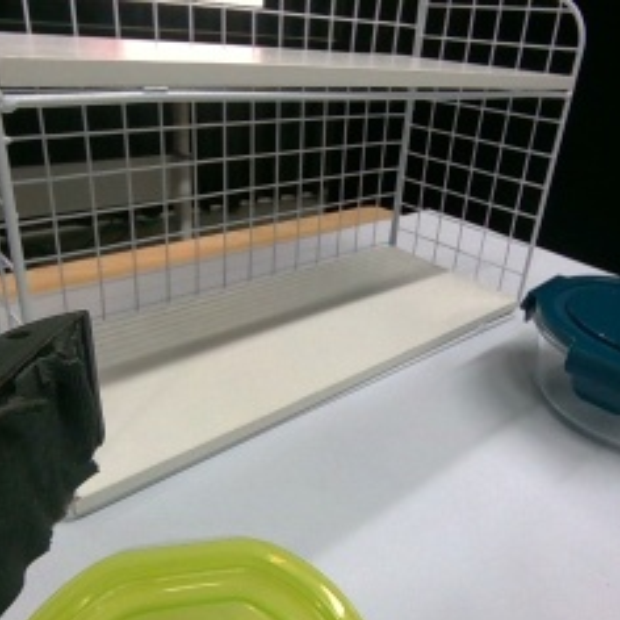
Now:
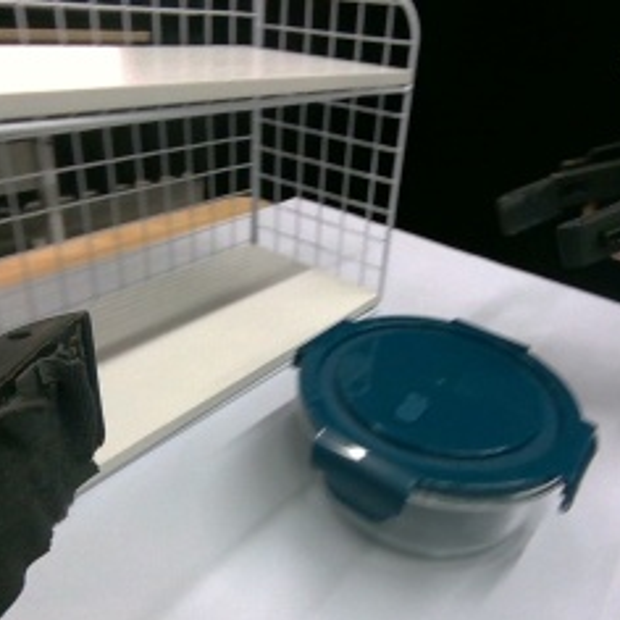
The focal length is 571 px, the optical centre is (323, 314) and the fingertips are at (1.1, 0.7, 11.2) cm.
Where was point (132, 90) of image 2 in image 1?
[299, 72]
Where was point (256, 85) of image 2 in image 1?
[413, 77]
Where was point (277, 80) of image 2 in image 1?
[435, 73]
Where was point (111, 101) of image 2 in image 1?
[283, 80]
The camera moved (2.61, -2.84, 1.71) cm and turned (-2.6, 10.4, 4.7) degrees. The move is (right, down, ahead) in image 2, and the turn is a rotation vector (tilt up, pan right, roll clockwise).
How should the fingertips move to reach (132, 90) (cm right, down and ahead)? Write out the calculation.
Match in image 1: (299, 72)
Lens distortion: small
With the camera's turn undone = (299, 72) rotated by (2.6, -10.4, -4.7) degrees = (170, 41)
Parallax in y = 41 - 90 = -49 px
Pixels from centre = 41 - 314 = -273 px
Depth = (focal length * move down - pixels from centre * move ahead) / parallax = (571 * (-2.84) - (-273) * 1.71) / (-49) = (-1621.64 - (-466.83)) / (-49) = -1154.81 / (-49) = 23.6 cm
Right of the camera = (x - centre x) * depth / focal length = (132 - 323) * 23.6 / 571 = -7.9 cm
Down from the camera = (y - centre y) * depth / focal length = (90 - 314) * 23.6 / 571 = -9.3 cm
From the fingertips = (right, down, depth) - fingertips = (-7.9, -9.3, 23.6) - (1.1, 0.7, 11.2) = (-9.0, -10.0, 12.4) cm
Would the fingertips close on that exact spot? no
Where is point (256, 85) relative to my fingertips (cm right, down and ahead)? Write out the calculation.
Match in image 1: (413, 77)
Lens distortion: small
With the camera's turn undone = (413, 77) rotated by (2.6, -10.4, -4.7) degrees = (289, 46)
Parallax in y = 46 - 85 = -39 px
Pixels from centre = 46 - 314 = -268 px
Depth = (focal length * move down - pixels from centre * move ahead) / parallax = (571 * (-2.84) - (-268) * 1.71) / (-39) = (-1621.64 - (-458.28)) / (-39) = -1163.36 / (-39) = 29.8 cm
Right of the camera = (x - centre x) * depth / focal length = (256 - 323) * 29.8 / 571 = -3.5 cm
Down from the camera = (y - centre y) * depth / focal length = (85 - 314) * 29.8 / 571 = -12.0 cm
From the fingertips = (right, down, depth) - fingertips = (-3.5, -12.0, 29.8) - (1.1, 0.7, 11.2) = (-4.6, -12.7, 18.6) cm
Would the fingertips close on that exact spot? no
